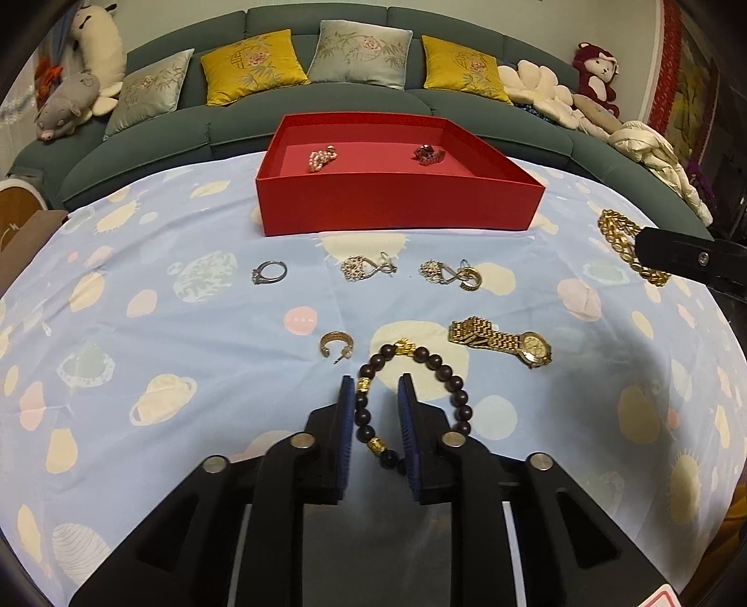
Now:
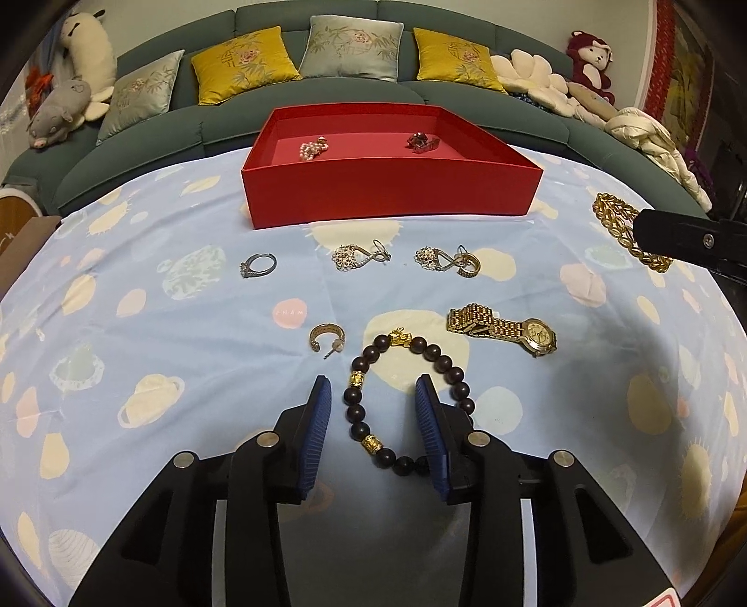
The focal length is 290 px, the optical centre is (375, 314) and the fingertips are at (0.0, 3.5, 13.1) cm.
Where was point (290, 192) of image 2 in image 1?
[302, 202]
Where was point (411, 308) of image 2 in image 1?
[415, 319]
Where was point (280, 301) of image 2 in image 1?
[291, 308]
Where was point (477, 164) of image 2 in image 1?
[481, 181]
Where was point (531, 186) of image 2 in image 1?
[533, 202]
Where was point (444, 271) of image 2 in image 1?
[447, 285]
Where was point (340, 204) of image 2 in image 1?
[349, 216]
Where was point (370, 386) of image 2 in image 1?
[375, 392]
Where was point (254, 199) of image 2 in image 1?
[266, 207]
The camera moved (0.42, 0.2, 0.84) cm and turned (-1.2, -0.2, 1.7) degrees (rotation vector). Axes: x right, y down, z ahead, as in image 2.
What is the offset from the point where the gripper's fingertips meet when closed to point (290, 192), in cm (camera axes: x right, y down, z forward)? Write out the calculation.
In image 1: (302, 202)
Lens distortion: small
With the camera's turn undone = (302, 202) rotated by (1.2, 0.2, -1.7) degrees = (299, 197)
Shift in x = 299 - 290 = 9 px, too small to triangulate
Estimated depth ≈ 17.8 cm
Right of the camera ≈ -5.7 cm
Down from the camera ≈ -8.2 cm
Offset = (right, down, depth) - fingertips = (-5.7, -8.2, 17.8) - (0.0, 3.5, 13.1) = (-5.7, -11.7, 4.7) cm
Between the fingers? no
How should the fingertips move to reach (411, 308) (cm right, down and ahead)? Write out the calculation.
In image 1: (415, 319)
Lens distortion: small
With the camera's turn undone = (415, 319) rotated by (1.2, 0.2, -1.7) degrees = (416, 312)
Shift in x = 416 - 411 = 5 px, too small to triangulate
Estimated depth ≈ 15.6 cm
Right of the camera = (x - centre x) · depth / focal length = (411 - 375) · 15.6 / 290 = 1.9 cm
Down from the camera = (y - centre y) · depth / focal length = (308 - 314) · 15.6 / 290 = -0.3 cm
Offset = (right, down, depth) - fingertips = (1.9, -0.3, 15.6) - (0.0, 3.5, 13.1) = (1.9, -3.8, 2.5) cm
Between the fingers? no
